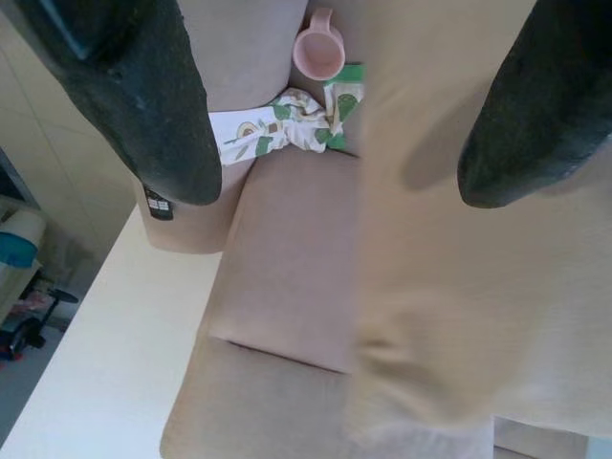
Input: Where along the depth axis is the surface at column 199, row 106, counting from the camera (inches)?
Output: I'd estimate 3.1 in.
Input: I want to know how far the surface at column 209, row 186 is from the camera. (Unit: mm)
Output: 100 mm or so.
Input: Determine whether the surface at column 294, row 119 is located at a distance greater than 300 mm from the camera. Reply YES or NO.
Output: YES
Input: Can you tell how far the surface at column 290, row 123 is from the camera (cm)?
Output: Depth: 73.6 cm.
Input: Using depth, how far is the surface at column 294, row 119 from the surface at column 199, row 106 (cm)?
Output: They're about 67.9 cm apart.
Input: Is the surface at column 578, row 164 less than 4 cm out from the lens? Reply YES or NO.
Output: NO
